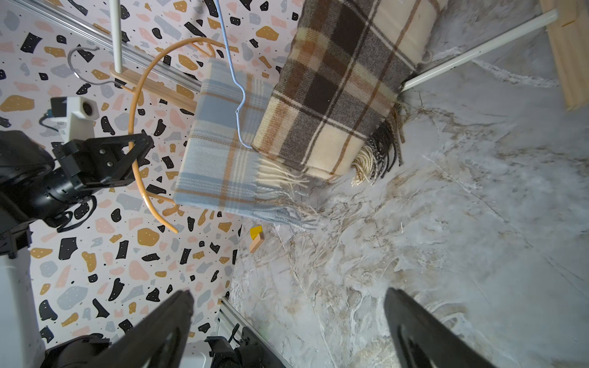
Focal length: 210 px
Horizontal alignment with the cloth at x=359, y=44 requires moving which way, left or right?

I'd say right.

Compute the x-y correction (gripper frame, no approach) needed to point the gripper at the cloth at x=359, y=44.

Shift 96mm to the right and 122mm up.

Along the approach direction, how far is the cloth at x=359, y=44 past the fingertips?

Roughly 286mm.

